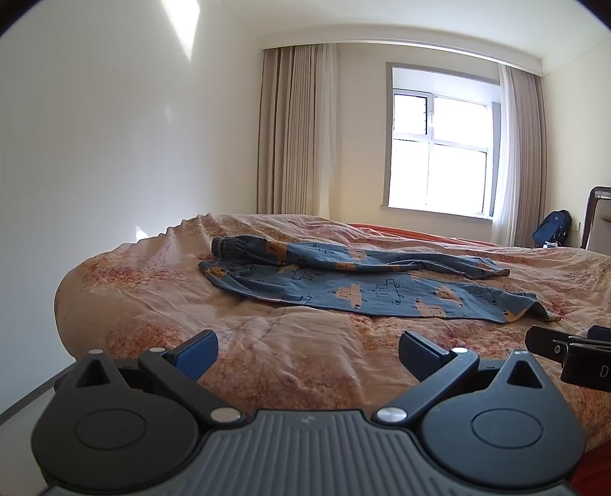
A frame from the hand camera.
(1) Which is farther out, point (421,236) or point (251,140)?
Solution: point (251,140)
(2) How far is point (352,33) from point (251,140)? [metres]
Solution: approx. 1.63 meters
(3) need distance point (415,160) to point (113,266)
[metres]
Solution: approx. 3.63 meters
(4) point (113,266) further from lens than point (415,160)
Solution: no
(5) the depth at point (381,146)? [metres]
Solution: approx. 2.76 meters
